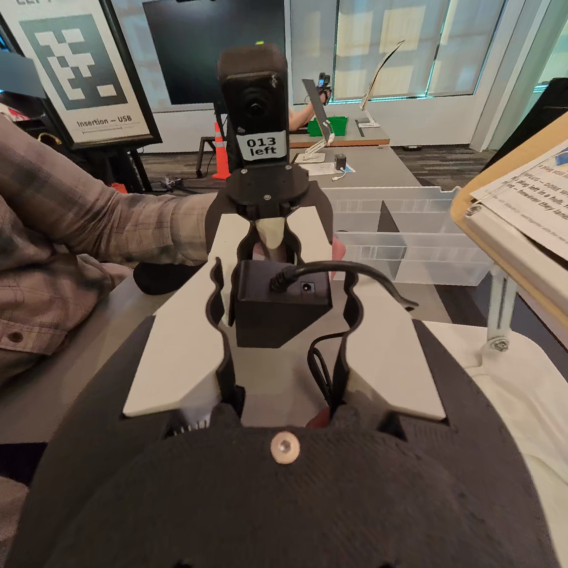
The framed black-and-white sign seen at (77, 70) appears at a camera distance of 0.55 m.
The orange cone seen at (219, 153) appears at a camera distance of 3.32 m.
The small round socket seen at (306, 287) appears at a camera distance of 0.13 m.
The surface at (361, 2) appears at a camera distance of 3.46 m.
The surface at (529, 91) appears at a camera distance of 3.45 m.
